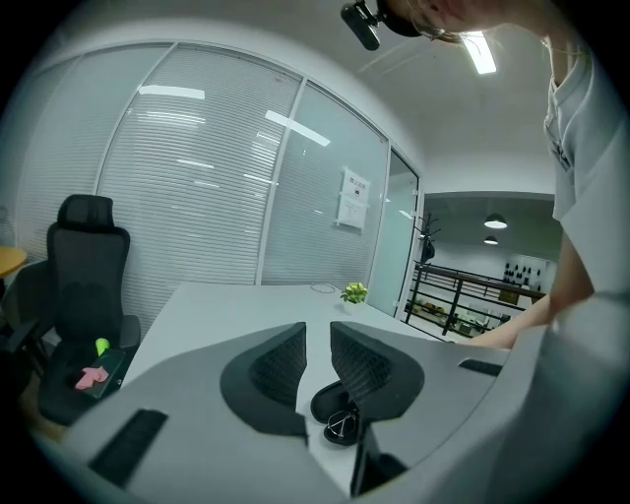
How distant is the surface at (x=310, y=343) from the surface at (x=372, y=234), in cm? 119.7
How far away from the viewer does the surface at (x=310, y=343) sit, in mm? 441
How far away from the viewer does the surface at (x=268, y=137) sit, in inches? 30.3
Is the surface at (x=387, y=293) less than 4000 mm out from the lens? yes
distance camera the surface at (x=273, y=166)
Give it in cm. 82.7
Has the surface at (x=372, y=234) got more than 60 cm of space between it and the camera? yes
